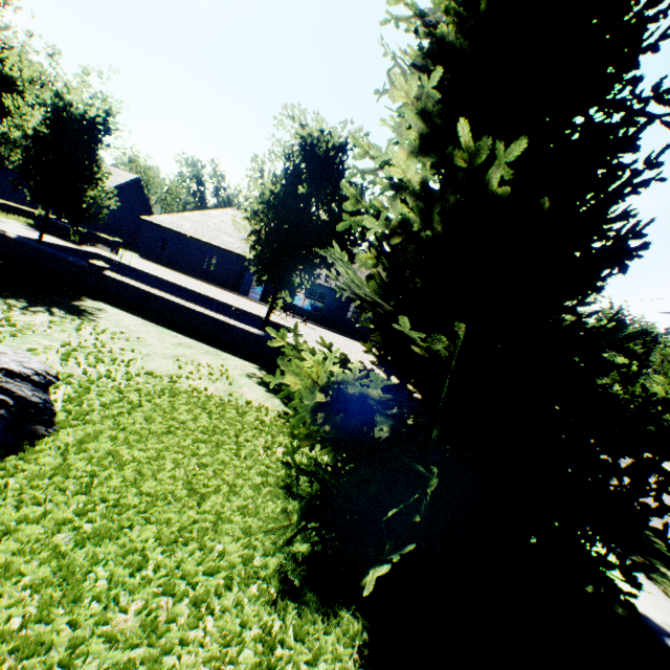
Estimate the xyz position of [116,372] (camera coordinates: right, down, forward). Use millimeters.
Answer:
(-3820, 650, 5863)

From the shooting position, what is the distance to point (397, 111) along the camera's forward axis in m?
5.12

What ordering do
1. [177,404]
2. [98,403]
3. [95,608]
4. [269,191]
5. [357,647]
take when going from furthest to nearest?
[269,191], [177,404], [98,403], [357,647], [95,608]

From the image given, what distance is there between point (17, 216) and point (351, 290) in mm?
32667

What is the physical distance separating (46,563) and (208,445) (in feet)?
7.32

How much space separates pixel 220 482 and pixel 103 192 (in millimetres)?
14108

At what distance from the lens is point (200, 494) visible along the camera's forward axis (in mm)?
3621

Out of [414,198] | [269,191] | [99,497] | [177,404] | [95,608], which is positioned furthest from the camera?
[269,191]

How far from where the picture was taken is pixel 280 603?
272 cm

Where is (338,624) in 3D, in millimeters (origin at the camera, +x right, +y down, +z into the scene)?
(30, 2400, 2777)

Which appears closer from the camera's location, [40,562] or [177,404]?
[40,562]

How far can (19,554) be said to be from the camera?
2357mm

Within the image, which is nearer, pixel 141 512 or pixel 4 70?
pixel 141 512

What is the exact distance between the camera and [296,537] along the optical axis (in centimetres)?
348

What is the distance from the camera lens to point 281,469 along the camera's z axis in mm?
4715

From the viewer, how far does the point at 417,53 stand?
15.5 ft

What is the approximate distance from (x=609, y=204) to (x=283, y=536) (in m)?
5.02

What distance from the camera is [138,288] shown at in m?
10.5

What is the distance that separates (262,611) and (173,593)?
2.25 ft

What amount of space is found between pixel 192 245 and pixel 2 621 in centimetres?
3310

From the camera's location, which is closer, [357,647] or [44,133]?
[357,647]

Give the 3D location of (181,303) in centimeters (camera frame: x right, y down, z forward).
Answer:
(-473, -99, 1034)

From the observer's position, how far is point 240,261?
30828 millimetres
